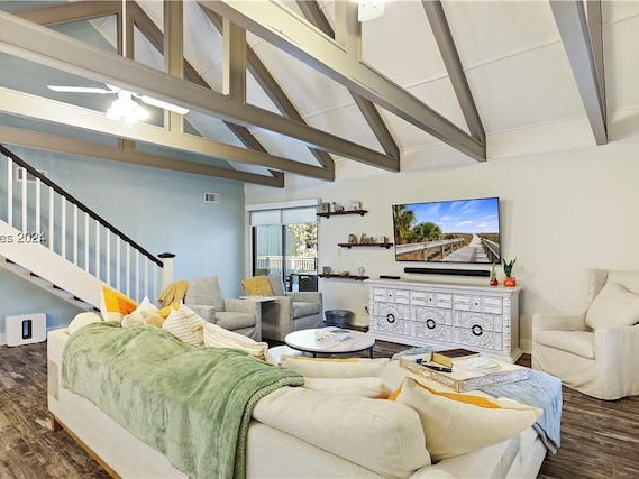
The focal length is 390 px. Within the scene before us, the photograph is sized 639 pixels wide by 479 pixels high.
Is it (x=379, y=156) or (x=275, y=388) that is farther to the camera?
(x=379, y=156)

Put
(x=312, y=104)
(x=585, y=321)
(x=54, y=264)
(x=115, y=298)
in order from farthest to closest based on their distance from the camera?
(x=312, y=104), (x=54, y=264), (x=585, y=321), (x=115, y=298)

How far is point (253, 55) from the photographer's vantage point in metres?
5.22

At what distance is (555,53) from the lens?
12.4ft

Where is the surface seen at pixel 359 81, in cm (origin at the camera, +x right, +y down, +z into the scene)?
(29, -113, 277)

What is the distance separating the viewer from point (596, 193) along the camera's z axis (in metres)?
4.30

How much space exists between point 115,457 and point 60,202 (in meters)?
4.89

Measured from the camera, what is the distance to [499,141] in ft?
16.3

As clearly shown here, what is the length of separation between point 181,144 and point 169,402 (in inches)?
138

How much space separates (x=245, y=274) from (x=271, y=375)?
6.73m

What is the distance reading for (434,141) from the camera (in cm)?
544

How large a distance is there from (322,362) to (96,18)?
240 inches

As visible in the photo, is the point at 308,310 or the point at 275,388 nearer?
the point at 275,388

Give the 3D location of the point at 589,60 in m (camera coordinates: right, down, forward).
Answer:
(1.83, -1.22, 2.63)

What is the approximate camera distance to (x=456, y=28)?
3.90m

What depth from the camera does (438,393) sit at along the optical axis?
134 centimetres

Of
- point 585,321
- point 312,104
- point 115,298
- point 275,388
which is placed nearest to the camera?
point 275,388

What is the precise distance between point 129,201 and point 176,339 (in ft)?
16.6

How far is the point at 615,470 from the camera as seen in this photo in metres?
2.31

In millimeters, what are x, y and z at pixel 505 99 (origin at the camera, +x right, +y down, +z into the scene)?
(2145, -1614, 4463)

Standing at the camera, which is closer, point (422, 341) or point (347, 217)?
point (422, 341)

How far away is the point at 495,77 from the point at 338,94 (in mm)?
1919

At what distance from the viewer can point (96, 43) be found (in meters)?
5.96
